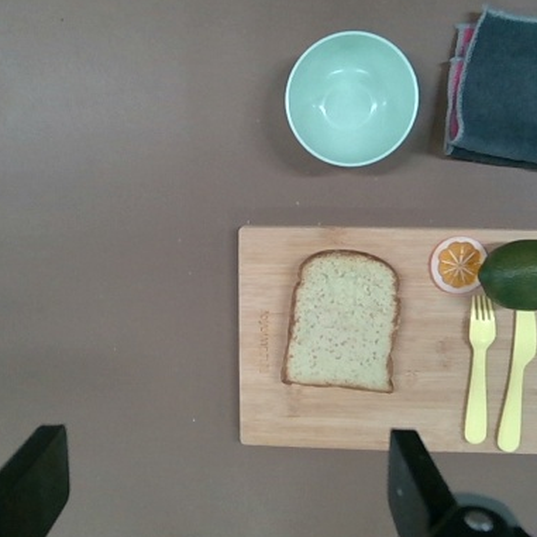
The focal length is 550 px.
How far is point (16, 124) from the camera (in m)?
0.575
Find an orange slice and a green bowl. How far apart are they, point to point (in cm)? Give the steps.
Orange slice: pixel (455, 261), depth ≈ 54.3 cm
Green bowl: pixel (353, 92), depth ≈ 53.3 cm
Gap in the image plane ≈ 19.6 cm
Depth gap = 54.3 - 53.3 = 1.0 cm
Distance = sqrt(gap in the image plane^2 + depth gap^2) = sqrt(19.6^2 + 1.0^2) = 19.6 cm
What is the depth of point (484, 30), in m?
0.513
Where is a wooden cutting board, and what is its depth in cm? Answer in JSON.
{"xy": [296, 416], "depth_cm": 58.7}
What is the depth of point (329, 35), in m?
0.539
